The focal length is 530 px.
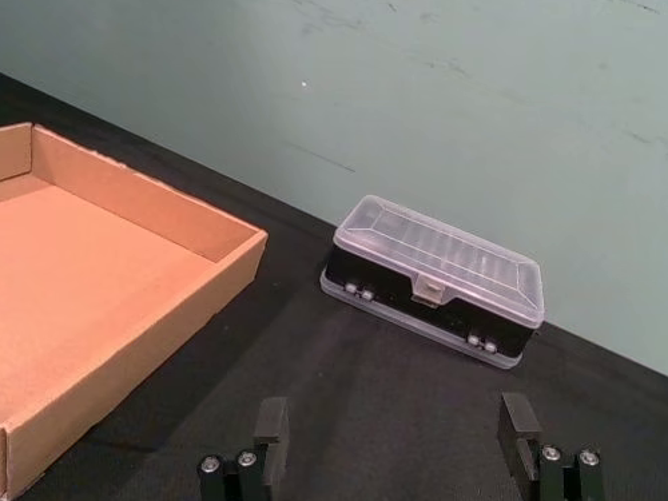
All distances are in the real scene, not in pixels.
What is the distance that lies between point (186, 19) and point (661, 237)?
701 millimetres

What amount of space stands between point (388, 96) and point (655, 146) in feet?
1.071

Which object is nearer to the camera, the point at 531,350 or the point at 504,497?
the point at 504,497

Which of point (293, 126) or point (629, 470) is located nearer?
point (629, 470)

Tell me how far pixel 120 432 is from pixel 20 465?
0.050 meters

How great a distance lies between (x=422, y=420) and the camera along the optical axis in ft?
1.015

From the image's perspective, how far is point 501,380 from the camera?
14.27 inches

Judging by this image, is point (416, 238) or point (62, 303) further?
point (416, 238)

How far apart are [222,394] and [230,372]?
0.018m

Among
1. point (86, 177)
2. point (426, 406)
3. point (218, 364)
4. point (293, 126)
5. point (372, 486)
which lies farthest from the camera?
point (293, 126)

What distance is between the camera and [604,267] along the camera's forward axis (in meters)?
0.662

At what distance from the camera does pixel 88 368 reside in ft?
0.712

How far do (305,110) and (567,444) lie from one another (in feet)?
1.803

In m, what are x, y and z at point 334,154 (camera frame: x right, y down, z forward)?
(0.001, -0.137, 0.745)

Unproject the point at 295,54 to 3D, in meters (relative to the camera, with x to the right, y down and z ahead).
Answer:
(-0.052, -0.268, 0.708)

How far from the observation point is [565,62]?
0.589 meters

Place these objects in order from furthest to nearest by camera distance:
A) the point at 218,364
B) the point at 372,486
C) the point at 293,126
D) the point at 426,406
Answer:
the point at 293,126, the point at 426,406, the point at 218,364, the point at 372,486

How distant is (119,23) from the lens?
79.5 centimetres

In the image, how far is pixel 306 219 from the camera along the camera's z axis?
18.58 inches

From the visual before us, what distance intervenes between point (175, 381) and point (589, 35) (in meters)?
0.563

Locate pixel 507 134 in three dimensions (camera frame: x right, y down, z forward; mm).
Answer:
(217, -146, 645)

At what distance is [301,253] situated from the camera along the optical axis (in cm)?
42.2

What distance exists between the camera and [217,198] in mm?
457
